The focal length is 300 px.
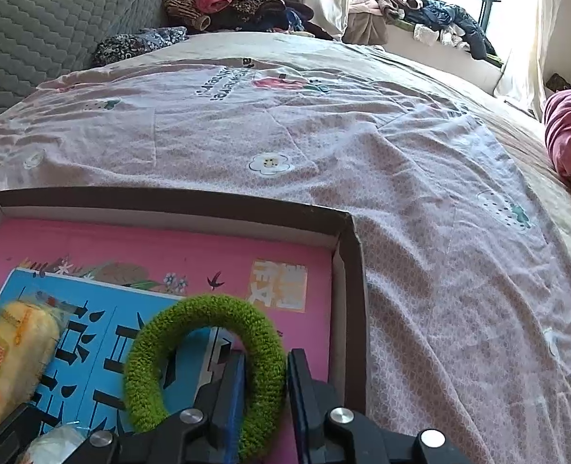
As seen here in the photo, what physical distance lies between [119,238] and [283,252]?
0.356 ft

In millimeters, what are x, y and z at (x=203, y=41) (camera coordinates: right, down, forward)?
(-278, -705, 893)

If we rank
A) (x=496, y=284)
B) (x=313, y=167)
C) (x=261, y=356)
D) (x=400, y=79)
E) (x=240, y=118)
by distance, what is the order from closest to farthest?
(x=261, y=356)
(x=496, y=284)
(x=313, y=167)
(x=240, y=118)
(x=400, y=79)

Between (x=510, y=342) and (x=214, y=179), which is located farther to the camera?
(x=214, y=179)

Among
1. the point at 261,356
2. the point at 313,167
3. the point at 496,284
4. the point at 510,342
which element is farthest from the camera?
the point at 313,167

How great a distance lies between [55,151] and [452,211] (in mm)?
405

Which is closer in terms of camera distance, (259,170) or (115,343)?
(115,343)

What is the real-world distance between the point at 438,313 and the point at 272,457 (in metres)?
0.12

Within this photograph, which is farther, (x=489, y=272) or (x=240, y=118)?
(x=240, y=118)

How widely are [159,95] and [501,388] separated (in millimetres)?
473

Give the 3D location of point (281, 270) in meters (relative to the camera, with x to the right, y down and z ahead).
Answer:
(-0.002, 0.022, 0.169)

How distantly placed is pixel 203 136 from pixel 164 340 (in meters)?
0.20

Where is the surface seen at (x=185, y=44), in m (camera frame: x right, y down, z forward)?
(-0.337, -0.690, 0.871)

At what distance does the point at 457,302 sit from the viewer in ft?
0.54

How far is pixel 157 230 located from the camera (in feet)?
0.60

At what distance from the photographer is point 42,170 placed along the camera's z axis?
0.23m

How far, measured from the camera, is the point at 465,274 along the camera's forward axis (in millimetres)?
180

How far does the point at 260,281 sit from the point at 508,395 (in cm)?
16.8

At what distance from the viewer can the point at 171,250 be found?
172 mm

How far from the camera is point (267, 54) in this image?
71.2cm

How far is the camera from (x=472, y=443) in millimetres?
98

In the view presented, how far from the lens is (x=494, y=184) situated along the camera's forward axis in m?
0.28

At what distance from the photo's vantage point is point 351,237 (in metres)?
0.16
